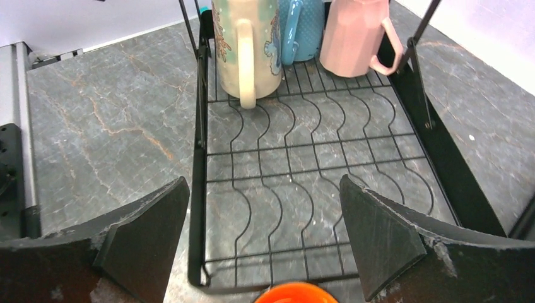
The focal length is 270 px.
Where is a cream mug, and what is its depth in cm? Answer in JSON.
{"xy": [246, 18], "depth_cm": 29.2}
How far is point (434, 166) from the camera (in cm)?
33.0
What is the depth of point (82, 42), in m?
0.55
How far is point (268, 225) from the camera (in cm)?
31.3
